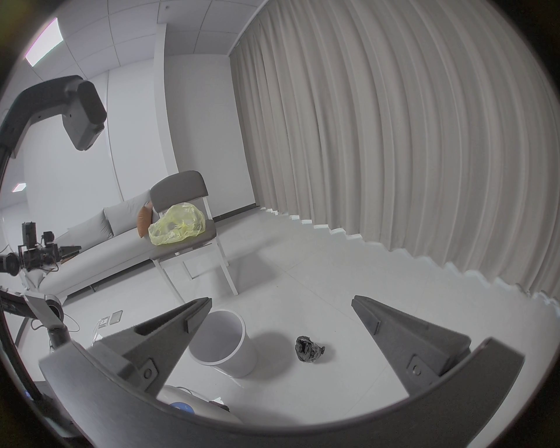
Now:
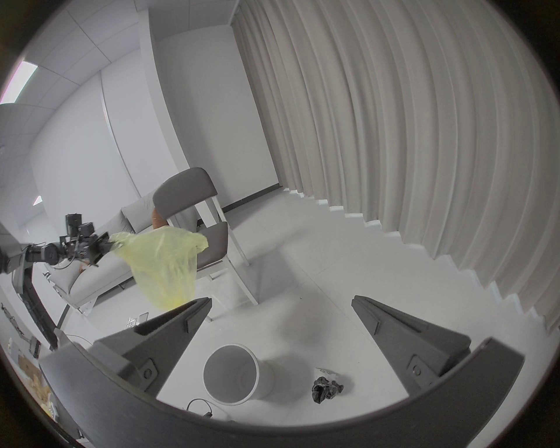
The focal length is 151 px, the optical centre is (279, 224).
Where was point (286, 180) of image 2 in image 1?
[263, 199]
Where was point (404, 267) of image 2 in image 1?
[365, 258]
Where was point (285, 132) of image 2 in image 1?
[265, 156]
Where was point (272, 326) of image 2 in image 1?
[252, 310]
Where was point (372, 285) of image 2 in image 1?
[339, 272]
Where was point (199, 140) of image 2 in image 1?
[187, 155]
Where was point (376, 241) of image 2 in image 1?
[341, 242]
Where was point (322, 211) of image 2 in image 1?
[294, 224]
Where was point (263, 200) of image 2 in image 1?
[241, 216]
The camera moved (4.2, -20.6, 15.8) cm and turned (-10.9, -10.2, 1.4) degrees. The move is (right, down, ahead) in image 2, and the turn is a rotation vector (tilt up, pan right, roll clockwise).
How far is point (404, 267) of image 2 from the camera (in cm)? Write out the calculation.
Same point in image 1: (365, 258)
Lens distortion: too large to triangulate
Depth by eye ≈ 72.2 cm
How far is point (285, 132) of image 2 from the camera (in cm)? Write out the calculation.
Same point in image 1: (265, 156)
Lens distortion: too large to triangulate
Depth by eye ≈ 159.6 cm
